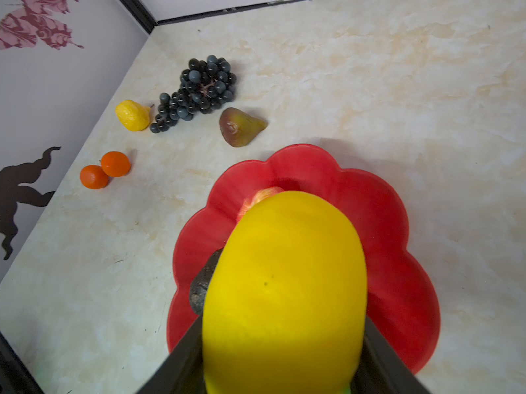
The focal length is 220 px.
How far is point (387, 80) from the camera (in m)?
0.298
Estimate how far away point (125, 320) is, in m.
0.309
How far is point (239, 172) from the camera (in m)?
0.269
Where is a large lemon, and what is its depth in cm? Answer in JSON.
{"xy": [286, 301], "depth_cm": 6.8}
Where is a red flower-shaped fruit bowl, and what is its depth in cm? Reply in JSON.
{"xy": [402, 305], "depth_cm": 18.3}
